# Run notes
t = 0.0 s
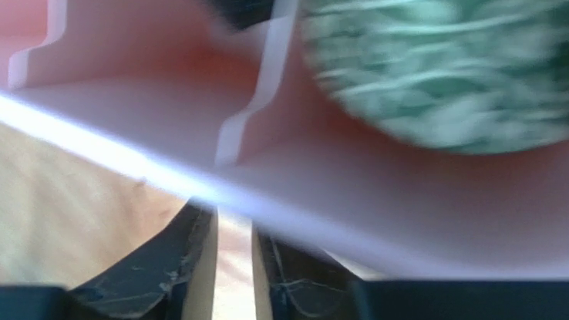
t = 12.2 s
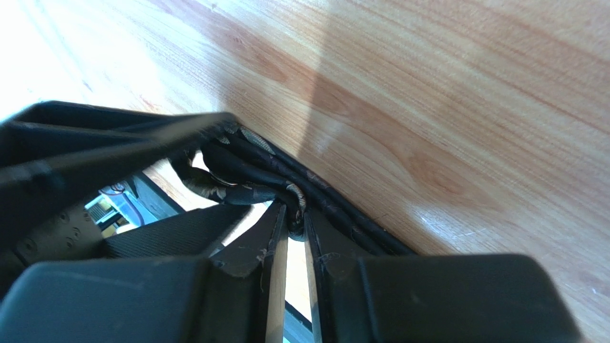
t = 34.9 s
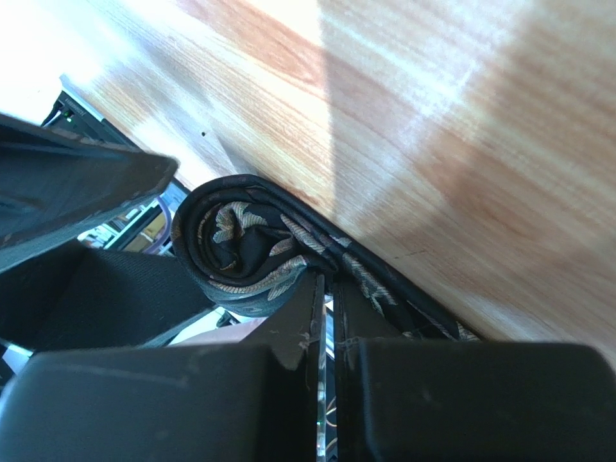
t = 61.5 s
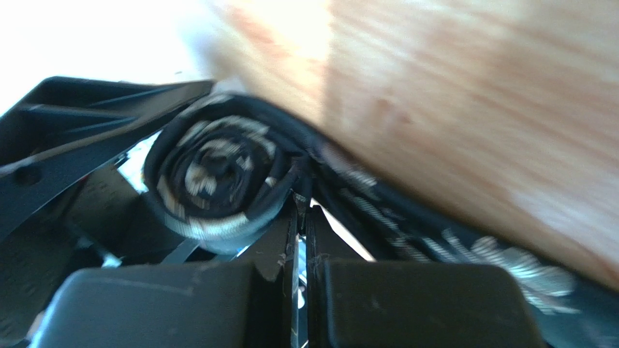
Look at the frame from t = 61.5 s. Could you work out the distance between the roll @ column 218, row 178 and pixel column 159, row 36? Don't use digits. nine centimetres
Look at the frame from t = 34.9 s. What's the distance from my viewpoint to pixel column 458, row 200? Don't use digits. seven centimetres
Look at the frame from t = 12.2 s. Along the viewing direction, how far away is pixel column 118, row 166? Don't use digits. eleven centimetres
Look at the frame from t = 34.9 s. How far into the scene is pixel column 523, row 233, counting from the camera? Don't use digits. six centimetres
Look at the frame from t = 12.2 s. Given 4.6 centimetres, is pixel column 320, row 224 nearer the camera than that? no
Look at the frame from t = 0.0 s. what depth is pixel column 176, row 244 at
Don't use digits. ten centimetres
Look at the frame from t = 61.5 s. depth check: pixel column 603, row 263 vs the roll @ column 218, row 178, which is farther the roll @ column 218, row 178
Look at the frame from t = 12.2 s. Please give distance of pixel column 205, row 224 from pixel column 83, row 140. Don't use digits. seven centimetres
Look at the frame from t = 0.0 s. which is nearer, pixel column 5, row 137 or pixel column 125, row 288 pixel column 125, row 288
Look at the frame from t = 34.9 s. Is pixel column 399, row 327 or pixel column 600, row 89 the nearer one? pixel column 600, row 89
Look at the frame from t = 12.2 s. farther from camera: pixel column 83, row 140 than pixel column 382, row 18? yes
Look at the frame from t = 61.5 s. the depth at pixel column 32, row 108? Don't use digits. fourteen centimetres
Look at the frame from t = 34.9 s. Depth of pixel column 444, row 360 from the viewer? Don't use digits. three centimetres
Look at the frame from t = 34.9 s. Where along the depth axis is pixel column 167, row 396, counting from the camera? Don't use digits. three centimetres
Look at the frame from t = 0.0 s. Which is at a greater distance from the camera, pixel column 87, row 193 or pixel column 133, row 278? pixel column 87, row 193
